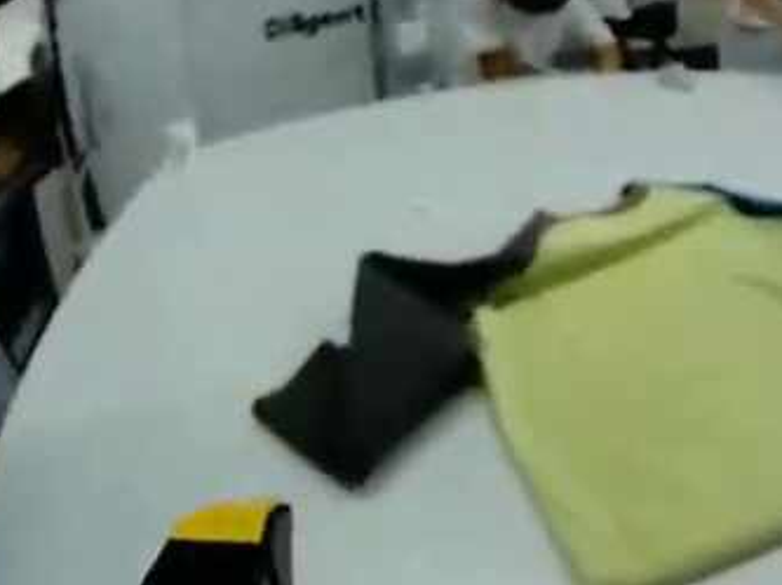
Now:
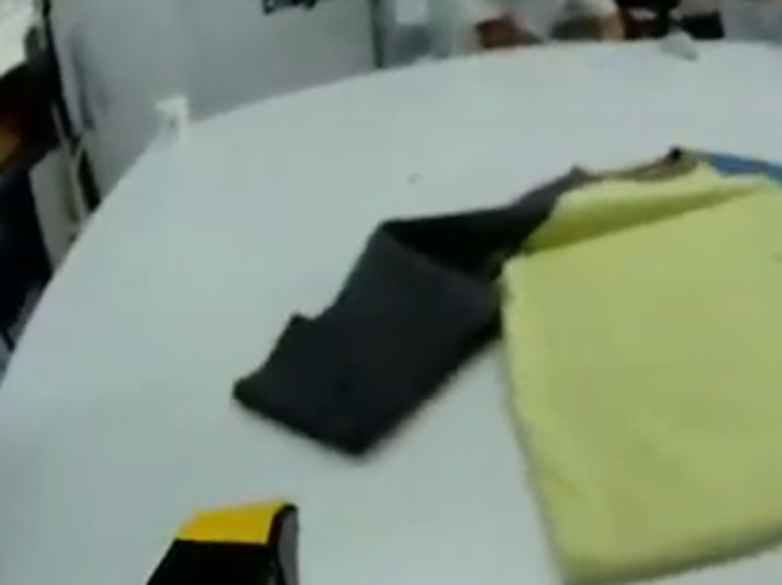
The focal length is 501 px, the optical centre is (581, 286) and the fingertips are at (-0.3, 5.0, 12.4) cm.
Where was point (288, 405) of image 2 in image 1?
[297, 429]
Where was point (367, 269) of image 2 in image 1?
[360, 299]
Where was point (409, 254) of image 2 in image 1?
[396, 290]
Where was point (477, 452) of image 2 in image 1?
[477, 479]
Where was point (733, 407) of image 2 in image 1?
[718, 425]
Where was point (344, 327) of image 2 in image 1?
[346, 355]
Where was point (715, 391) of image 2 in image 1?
[700, 410]
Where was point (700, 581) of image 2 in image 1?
out of view
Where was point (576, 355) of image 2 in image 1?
[569, 385]
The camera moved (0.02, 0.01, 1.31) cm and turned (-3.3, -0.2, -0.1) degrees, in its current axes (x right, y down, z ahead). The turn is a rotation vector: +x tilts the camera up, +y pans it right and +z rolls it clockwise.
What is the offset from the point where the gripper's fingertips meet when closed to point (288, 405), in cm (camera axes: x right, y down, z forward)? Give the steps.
Same point in image 1: (297, 429)
Lens distortion: too large to triangulate
Depth by eye ≈ 24.1 cm
Right of the camera ≈ -16.5 cm
Down from the camera ≈ 6.7 cm
From the fingertips = (right, down, depth) - fingertips = (-16.5, 6.7, 24.1) - (-0.3, 5.0, 12.4) = (-16.2, 1.7, 11.7) cm
Between the fingers? no
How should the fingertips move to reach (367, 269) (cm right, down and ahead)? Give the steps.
Same point in image 1: (360, 299)
Lens distortion: small
Corrected for the turn = (360, 299) rotated by (3.3, 0.2, 0.1) degrees = (362, 270)
Shift in x = 362 - 367 = -5 px, too small to triangulate
Depth by eye ≈ 30.5 cm
Right of the camera ≈ -14.0 cm
Down from the camera ≈ -1.1 cm
From the fingertips = (right, down, depth) - fingertips = (-14.0, -1.1, 30.5) - (-0.3, 5.0, 12.4) = (-13.7, -6.1, 18.1) cm
Between the fingers? no
